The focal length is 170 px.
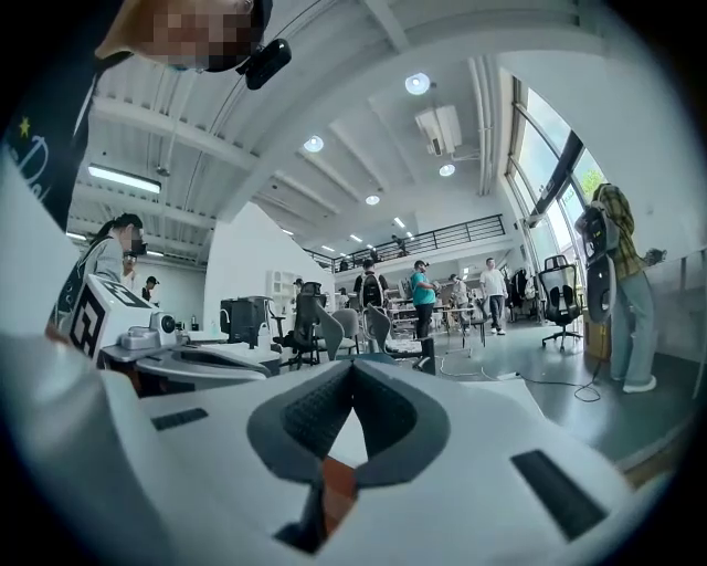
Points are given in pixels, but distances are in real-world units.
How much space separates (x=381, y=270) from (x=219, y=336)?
231.18 inches

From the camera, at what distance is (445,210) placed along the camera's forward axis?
5.562 metres

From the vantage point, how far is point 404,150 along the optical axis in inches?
178.13

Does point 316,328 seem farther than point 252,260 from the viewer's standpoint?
No

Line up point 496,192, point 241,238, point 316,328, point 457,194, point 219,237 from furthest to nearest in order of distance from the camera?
point 457,194, point 496,192, point 241,238, point 219,237, point 316,328

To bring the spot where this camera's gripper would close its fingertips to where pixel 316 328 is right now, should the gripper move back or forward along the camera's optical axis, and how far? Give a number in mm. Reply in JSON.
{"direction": "forward", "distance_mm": 1768}

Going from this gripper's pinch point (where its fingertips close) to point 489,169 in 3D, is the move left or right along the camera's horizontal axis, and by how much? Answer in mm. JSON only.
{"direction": "right", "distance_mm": 4082}

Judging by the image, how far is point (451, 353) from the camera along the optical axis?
7.111 feet

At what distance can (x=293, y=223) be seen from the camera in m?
7.955

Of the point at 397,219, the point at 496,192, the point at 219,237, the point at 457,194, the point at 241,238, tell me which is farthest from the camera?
the point at 397,219

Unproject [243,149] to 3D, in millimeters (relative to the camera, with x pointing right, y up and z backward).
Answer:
(-1235, 1471, -1395)

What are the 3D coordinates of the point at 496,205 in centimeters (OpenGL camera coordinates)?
(503.0, 262.2, -447.9)

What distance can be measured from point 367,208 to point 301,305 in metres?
6.613

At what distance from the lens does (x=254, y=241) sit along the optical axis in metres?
3.483

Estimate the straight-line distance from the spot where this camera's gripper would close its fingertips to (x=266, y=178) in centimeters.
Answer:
226.2

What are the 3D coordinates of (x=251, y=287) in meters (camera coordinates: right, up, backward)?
(-2.170, -0.174, -3.246)

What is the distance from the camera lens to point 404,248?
21.492 ft

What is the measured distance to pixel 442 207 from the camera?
5.621 m

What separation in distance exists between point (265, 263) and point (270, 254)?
0.964 ft

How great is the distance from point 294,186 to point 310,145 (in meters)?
2.517

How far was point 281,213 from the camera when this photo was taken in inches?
283.18

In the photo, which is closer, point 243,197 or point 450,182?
point 243,197

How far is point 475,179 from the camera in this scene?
4.771m

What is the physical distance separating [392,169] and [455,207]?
2728mm

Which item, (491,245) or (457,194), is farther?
(457,194)

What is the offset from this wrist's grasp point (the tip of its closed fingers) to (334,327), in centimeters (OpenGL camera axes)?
(-8.9, -19.3, -72.7)

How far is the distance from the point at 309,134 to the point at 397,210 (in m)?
6.060
